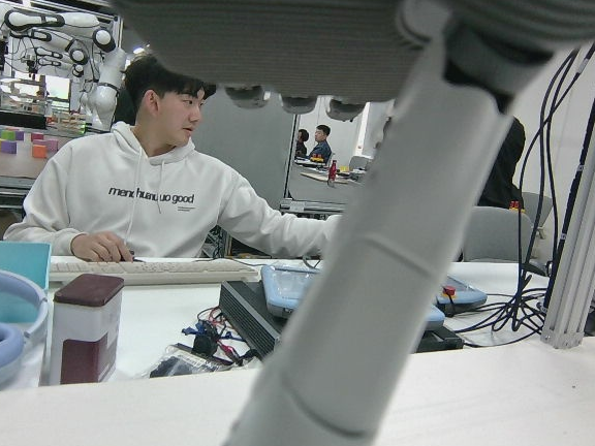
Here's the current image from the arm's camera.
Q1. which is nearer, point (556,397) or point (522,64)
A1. Point (522,64)

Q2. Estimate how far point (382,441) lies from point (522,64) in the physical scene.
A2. 45.4 centimeters

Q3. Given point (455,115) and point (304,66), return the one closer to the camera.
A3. Point (455,115)

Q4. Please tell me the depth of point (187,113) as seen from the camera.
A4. 125.4 centimeters

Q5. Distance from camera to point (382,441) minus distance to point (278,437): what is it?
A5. 36.1 centimeters

